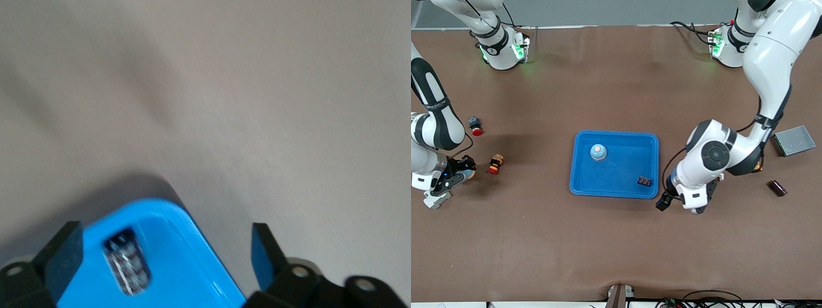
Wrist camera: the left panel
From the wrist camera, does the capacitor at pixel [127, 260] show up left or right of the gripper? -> The capacitor at pixel [127, 260] is positioned to the gripper's left.
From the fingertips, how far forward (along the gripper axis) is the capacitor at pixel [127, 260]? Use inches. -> The forward distance from the fingertips along the tool axis to the capacitor at pixel [127, 260] is 2.9 in.
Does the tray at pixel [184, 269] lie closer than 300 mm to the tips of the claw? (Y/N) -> Y
